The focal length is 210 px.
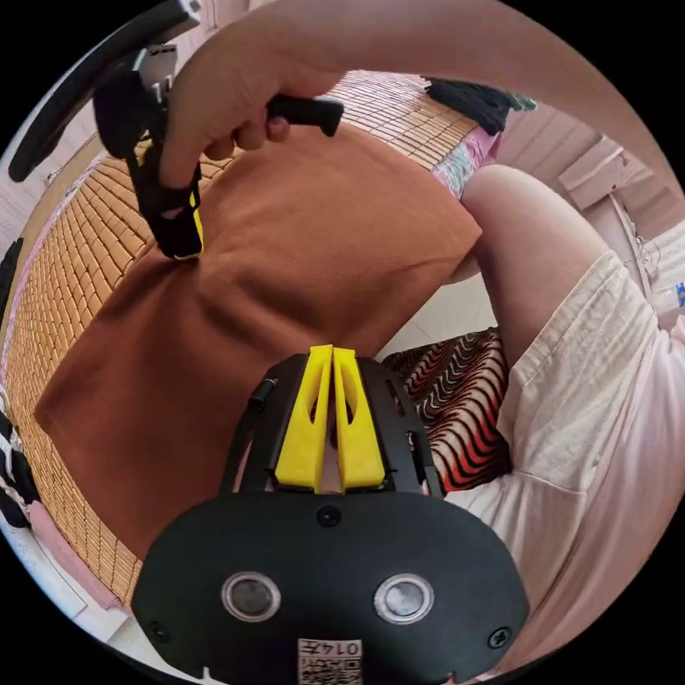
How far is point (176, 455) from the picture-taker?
13.8 centimetres

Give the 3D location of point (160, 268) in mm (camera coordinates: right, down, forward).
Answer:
(-175, -73, 156)

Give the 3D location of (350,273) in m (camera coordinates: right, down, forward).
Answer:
(0.008, -0.063, 0.191)

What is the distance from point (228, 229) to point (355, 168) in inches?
6.24

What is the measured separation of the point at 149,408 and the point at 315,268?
0.631 ft

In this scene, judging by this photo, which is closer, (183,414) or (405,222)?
(183,414)

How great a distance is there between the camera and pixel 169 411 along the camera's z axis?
5.51 inches

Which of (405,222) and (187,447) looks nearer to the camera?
(187,447)

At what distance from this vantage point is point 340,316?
0.193 meters

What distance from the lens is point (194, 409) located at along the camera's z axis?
0.482ft

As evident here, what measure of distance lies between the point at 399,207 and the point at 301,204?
4.26 inches

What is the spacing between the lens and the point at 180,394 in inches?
5.69

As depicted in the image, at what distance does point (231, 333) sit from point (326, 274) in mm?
94

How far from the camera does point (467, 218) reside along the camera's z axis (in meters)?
0.233

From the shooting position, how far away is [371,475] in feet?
0.201

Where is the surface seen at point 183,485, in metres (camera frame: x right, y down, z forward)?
(-0.147, 0.132, 0.139)

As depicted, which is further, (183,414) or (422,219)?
(422,219)

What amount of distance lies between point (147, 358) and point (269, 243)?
0.496 ft

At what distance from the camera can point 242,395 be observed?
16.0cm

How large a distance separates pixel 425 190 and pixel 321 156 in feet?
0.439

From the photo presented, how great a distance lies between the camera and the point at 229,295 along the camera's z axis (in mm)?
160
